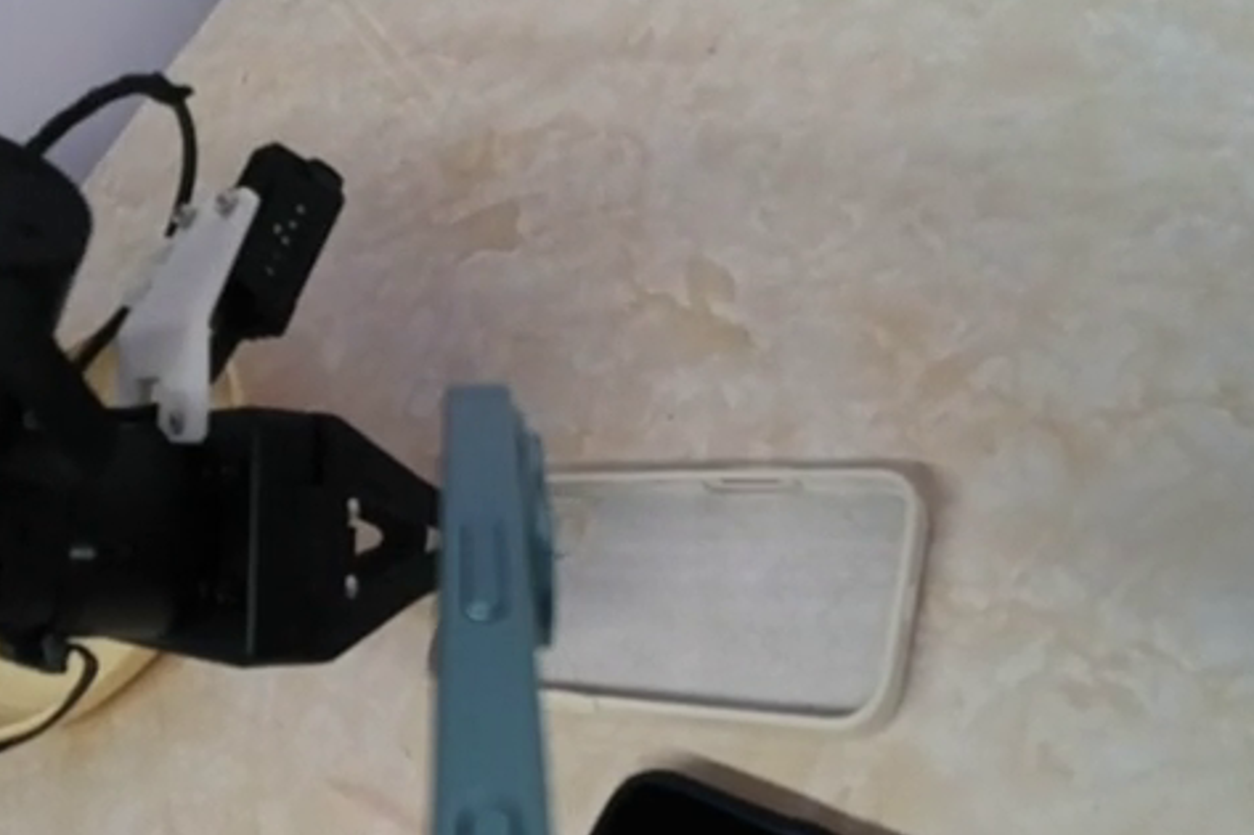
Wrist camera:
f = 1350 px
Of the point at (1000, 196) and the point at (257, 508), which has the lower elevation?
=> the point at (1000, 196)
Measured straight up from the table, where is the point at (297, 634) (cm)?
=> 8.9 cm
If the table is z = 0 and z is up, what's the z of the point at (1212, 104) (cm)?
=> 0.0 cm
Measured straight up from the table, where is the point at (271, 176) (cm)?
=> 13.7 cm
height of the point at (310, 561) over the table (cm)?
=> 9.1 cm
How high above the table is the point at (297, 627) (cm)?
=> 8.9 cm
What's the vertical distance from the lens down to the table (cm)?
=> 32.0 cm
